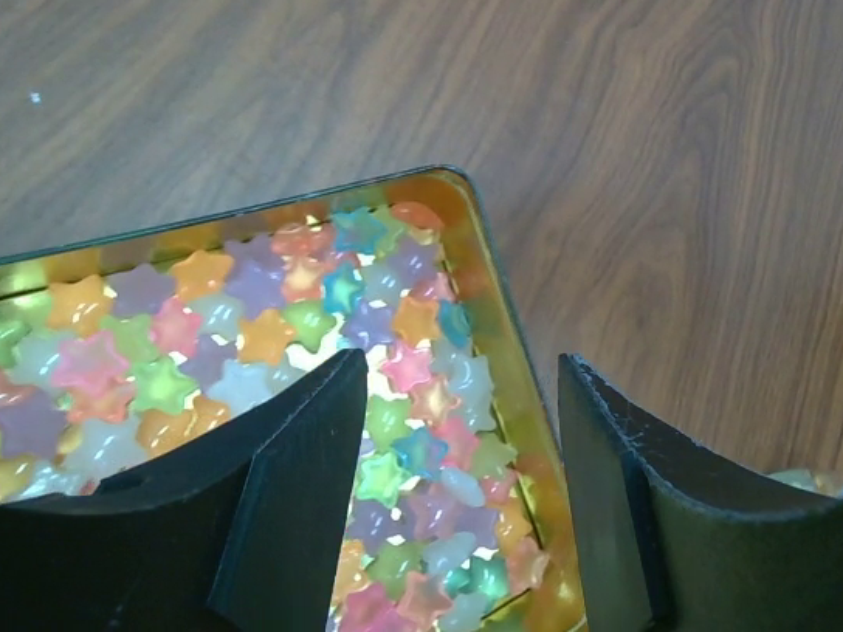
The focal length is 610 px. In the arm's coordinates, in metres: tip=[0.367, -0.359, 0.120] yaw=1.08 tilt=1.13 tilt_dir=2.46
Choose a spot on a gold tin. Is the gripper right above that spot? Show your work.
Gold tin: pixel (552, 607)
Spot straight below the gripper: (378, 385)
Offset right in the picture ≈ 0.073 m
Offset up in the picture ≈ -0.085 m
Picture right, in the arm's axes = (cos(yaw), sin(yaw)) = (cos(1.08), sin(1.08)) = (0.471, 0.882)
Picture up, in the arm's axes = (-sin(yaw), cos(yaw)) = (-0.882, 0.471)
Move = offset right · picture right + offset up · picture up = 0.073 · (0.471, 0.882) + (-0.085) · (-0.882, 0.471) = (0.109, 0.024) m
Goal = tip + move = (0.367, -0.359) + (0.109, 0.024) = (0.476, -0.335) m
Distance to move = √(0.109² + 0.024²) = 0.112 m
Lined up (within 0.02 m)? 0.112 ≥ 0.02, so no
